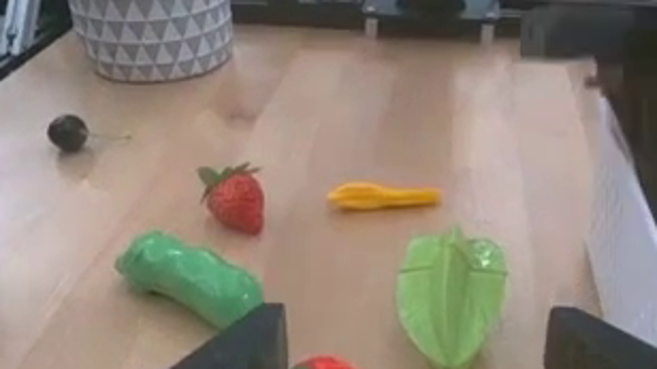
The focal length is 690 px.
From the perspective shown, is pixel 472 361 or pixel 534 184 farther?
pixel 534 184

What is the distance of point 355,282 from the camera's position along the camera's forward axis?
1.179 ft

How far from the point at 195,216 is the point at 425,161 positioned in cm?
15.6

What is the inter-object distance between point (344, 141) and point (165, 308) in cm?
19.5

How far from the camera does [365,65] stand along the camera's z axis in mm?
605

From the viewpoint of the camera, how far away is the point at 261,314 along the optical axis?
10.0 cm

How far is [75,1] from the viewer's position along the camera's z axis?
0.561 m

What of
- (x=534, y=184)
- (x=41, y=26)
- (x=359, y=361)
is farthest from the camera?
(x=41, y=26)

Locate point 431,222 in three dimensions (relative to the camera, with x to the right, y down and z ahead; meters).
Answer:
(0.061, 0.023, 0.404)

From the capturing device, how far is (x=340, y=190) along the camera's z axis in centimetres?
41.4

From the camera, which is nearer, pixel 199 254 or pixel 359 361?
pixel 359 361

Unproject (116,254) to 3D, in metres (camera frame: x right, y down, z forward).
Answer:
(-0.117, 0.039, 0.383)

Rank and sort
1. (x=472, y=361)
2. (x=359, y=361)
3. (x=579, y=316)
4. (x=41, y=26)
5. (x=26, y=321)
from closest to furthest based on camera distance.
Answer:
(x=579, y=316), (x=472, y=361), (x=359, y=361), (x=26, y=321), (x=41, y=26)

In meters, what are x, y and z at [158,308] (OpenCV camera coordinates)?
(-0.084, 0.062, 0.345)

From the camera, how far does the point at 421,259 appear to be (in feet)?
1.060

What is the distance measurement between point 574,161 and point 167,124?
0.289m

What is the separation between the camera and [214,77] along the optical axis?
0.586 meters

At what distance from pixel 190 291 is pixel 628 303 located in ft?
0.640

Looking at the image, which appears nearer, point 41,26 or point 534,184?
point 534,184

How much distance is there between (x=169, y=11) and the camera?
55.1 centimetres

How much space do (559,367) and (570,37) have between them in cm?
20.3

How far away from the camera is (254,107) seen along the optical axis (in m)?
0.538

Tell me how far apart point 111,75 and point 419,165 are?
0.274 metres
